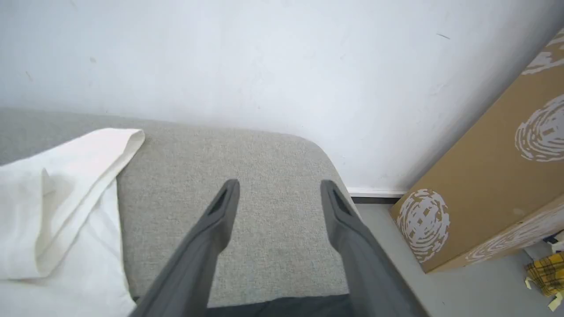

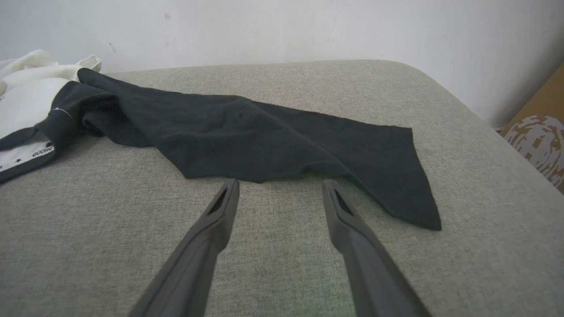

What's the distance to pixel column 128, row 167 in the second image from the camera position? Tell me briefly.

Depth: 170 mm.

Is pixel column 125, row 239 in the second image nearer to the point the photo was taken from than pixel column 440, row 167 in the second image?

Yes

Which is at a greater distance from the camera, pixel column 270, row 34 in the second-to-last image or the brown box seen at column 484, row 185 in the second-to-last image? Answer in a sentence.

The brown box seen at column 484, row 185 in the second-to-last image lies farther out.

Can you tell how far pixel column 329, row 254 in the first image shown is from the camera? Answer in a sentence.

That's 258 mm.

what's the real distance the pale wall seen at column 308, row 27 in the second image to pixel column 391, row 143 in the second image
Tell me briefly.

320 mm

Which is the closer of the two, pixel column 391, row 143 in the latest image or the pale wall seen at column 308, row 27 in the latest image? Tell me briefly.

Should be pixel column 391, row 143 in the latest image.

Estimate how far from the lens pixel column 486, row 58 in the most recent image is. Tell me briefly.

487 mm, roughly.

